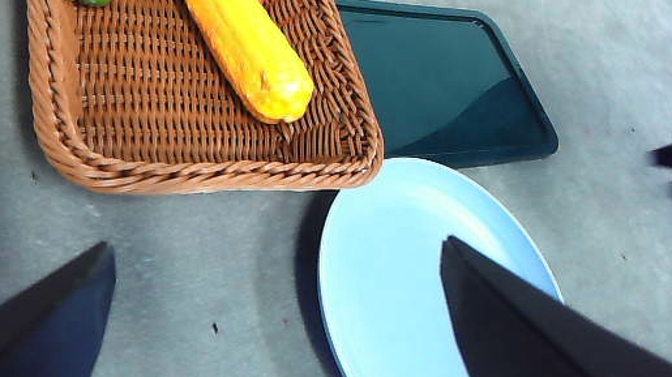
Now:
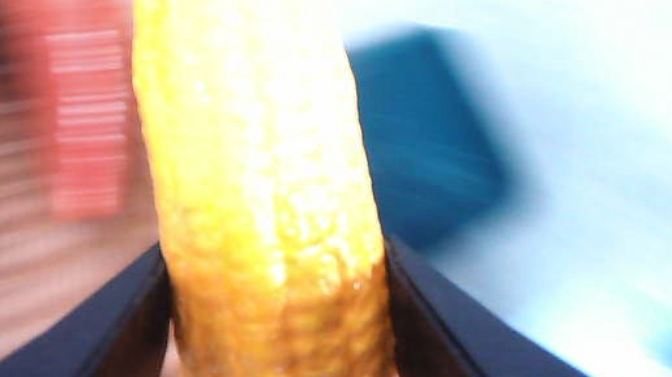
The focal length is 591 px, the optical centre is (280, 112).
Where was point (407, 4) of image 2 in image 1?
[459, 0]
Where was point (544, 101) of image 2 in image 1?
[562, 92]
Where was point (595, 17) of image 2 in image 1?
[603, 56]
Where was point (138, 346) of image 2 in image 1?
on the gripper
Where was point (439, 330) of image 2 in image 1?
on the gripper
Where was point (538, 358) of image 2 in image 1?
on the gripper
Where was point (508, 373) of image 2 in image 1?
on the gripper
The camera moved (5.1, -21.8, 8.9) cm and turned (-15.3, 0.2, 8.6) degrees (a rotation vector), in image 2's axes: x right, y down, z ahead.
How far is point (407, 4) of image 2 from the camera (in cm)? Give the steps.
Same point in image 1: (459, 0)
Lens distortion: small
Without the rotation = (459, 0) rotated by (15.3, -0.2, -8.6) degrees = (441, -205)
Disparity in y = -205 - 4 = -209 px
Pixels from centre = -205 - 112 = -317 px
Depth = (focal length * move down - pixels from centre * move ahead) / disparity = (591 * (-21.8) - (-317) * 8.9) / (-209) = (-12883.8 - (-2821.3)) / (-209) = -10062.5 / (-209) = 48.1 cm
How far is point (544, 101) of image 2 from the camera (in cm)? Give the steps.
Same point in image 1: (562, 92)
Lens distortion: small
Without the rotation = (562, 92) rotated by (15.3, -0.2, -8.6) degrees = (557, -116)
Disparity in y = -116 - 101 = -217 px
Pixels from centre = -116 - 112 = -228 px
Depth = (focal length * move down - pixels from centre * move ahead) / disparity = (591 * (-21.8) - (-228) * 8.9) / (-217) = (-12883.8 - (-2029.2)) / (-217) = -10854.6 / (-217) = 50.0 cm
